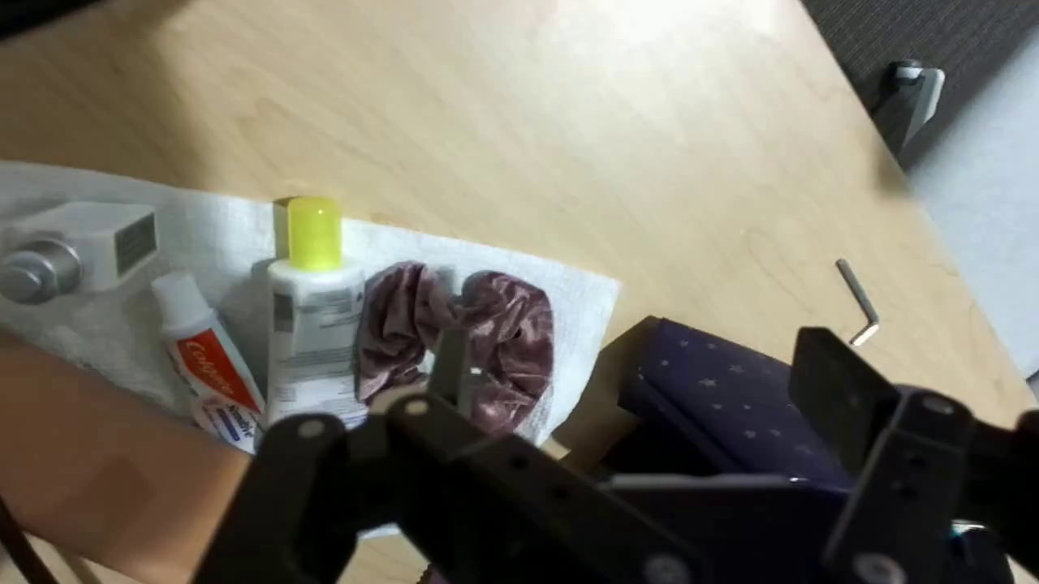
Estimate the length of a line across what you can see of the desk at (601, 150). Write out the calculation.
Real size ≈ 45.4 cm
Edges: (35, 32), (927, 219)
Size in the image = sqrt((927 - 35)^2 + (219 - 32)^2) = 911 px
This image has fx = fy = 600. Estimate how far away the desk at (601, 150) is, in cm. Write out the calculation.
Depth = focal length * real size / size in the image = 600 * 45.4 / 911 = 29.9 cm
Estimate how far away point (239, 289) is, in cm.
27.6
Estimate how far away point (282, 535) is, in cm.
8.3
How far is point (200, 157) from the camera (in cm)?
25.7
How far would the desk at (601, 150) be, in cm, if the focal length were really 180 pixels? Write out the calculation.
Depth = focal length * real size / size in the image = 180 * 45.4 / 911 = 9.0 cm
